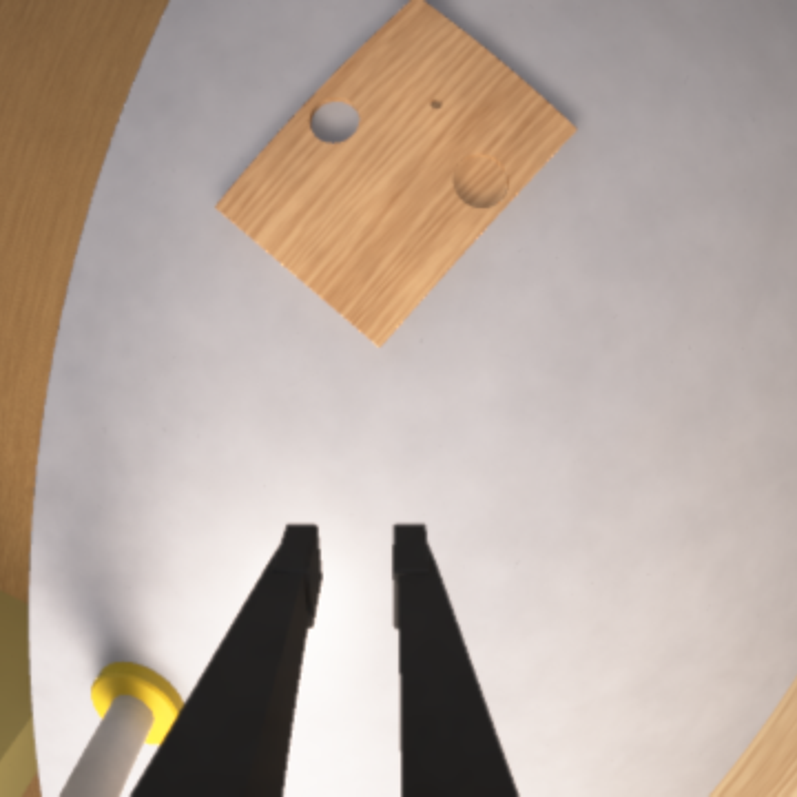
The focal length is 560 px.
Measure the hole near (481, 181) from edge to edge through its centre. 0.037 m.
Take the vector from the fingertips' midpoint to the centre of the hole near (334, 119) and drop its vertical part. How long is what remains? 0.177 m.
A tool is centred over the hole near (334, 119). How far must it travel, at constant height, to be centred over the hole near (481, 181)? 0.105 m.
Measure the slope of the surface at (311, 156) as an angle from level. 0°.
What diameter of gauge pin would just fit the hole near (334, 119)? 0.033 m.
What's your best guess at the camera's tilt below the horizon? 79°.
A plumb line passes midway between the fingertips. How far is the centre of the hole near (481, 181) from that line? 0.150 m.
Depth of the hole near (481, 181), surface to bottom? 0.006 m.
